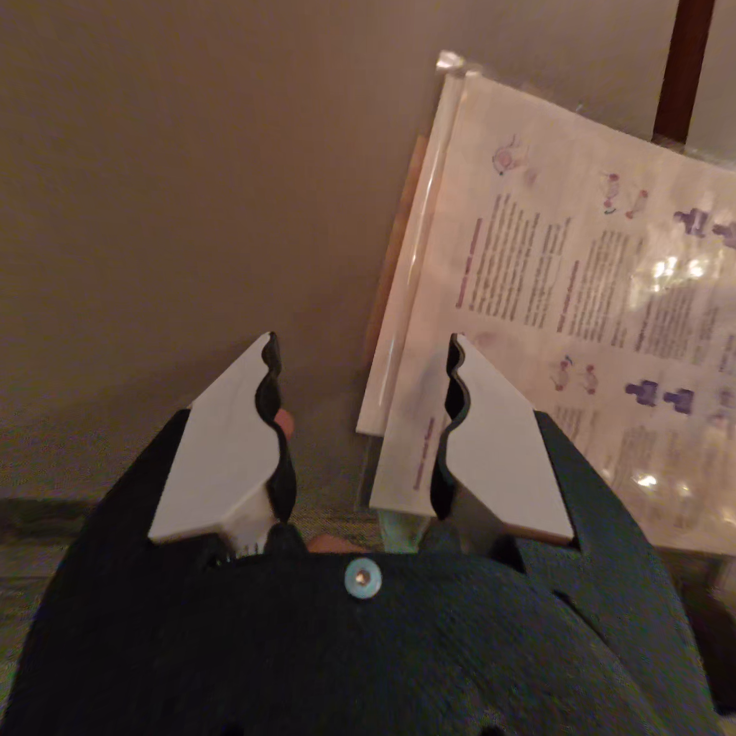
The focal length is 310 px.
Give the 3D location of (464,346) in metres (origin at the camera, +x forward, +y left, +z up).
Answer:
(0.122, -0.038, 0.009)

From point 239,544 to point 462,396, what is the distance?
0.072 m

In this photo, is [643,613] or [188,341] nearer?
[643,613]

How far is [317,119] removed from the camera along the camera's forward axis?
0.475 feet

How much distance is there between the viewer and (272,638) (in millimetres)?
44

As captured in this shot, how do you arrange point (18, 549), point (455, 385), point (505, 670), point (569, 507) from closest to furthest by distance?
point (505, 670) < point (569, 507) < point (455, 385) < point (18, 549)

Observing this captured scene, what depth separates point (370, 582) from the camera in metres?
0.052

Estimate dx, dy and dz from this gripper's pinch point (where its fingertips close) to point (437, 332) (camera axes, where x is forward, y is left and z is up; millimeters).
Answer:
(9, -36, 4)

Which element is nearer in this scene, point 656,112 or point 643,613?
point 643,613

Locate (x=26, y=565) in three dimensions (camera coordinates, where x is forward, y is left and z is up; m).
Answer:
(0.816, 0.903, -0.523)

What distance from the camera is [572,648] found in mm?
43

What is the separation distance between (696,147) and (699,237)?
0.047 metres

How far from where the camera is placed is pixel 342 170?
0.148m

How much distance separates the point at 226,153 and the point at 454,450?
161 mm

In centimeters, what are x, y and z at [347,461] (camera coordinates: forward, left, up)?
(16.4, 1.1, -4.9)

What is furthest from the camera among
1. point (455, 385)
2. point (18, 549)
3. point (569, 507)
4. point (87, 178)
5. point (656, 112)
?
point (18, 549)

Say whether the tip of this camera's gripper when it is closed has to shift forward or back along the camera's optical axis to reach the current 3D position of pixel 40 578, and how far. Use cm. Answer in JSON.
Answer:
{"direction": "forward", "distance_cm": 67.1}

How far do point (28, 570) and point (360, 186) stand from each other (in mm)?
1279

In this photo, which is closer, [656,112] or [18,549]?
[656,112]

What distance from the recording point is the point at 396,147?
5.92 inches

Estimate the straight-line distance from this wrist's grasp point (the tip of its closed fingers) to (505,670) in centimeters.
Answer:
12.6

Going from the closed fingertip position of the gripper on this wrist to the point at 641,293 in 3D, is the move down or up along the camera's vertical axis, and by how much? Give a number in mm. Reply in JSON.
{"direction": "up", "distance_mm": 28}

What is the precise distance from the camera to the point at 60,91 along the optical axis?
131 mm

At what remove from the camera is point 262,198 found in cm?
14.5

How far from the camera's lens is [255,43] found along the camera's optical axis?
138mm

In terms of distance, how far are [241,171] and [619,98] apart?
0.647 feet

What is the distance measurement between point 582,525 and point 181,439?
3.71 inches
